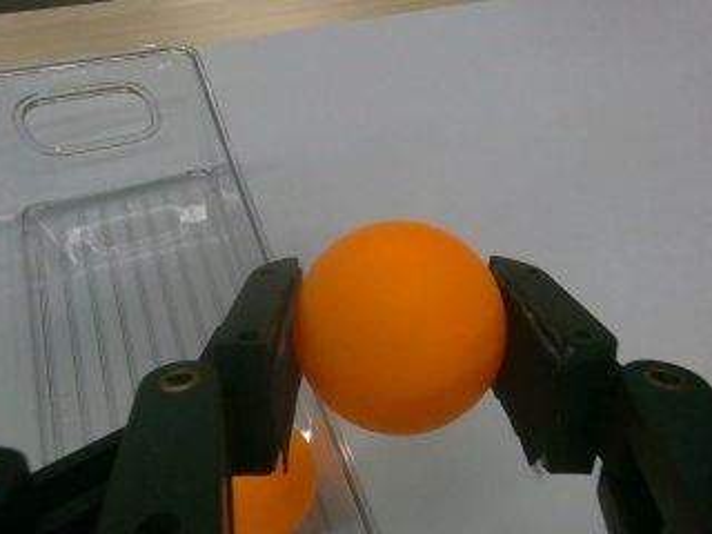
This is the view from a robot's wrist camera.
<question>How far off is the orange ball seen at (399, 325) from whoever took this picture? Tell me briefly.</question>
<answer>Somewhere near 0.071 m.</answer>
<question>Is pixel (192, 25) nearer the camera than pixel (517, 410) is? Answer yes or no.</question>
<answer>No</answer>
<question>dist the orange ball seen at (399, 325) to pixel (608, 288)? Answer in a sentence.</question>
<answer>They're about 0.217 m apart.</answer>
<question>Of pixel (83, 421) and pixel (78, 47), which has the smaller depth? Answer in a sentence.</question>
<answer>That would be pixel (83, 421).</answer>
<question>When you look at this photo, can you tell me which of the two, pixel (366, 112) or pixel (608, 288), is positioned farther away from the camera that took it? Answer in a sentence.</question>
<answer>Pixel (366, 112) lies farther out.</answer>
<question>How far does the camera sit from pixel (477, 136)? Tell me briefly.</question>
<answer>0.298 m from the camera.</answer>
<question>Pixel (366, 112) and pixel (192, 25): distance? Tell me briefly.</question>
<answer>Roughly 0.162 m in a straight line.</answer>
